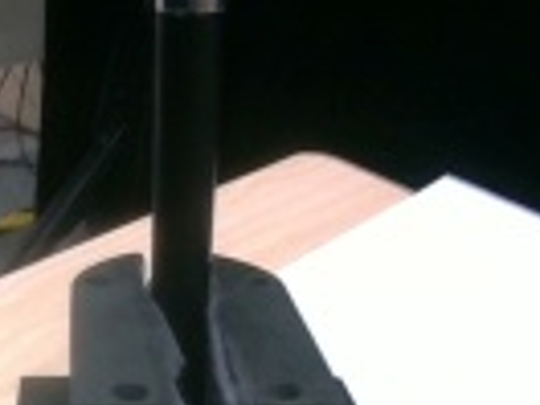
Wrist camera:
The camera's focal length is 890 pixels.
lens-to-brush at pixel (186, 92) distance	0.090 meters
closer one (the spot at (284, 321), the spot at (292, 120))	the spot at (284, 321)
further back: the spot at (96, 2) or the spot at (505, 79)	the spot at (96, 2)
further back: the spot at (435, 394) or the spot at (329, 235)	the spot at (329, 235)
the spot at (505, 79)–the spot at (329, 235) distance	0.612 meters
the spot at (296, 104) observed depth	1.342 meters
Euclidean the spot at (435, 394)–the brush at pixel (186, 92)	0.348 meters
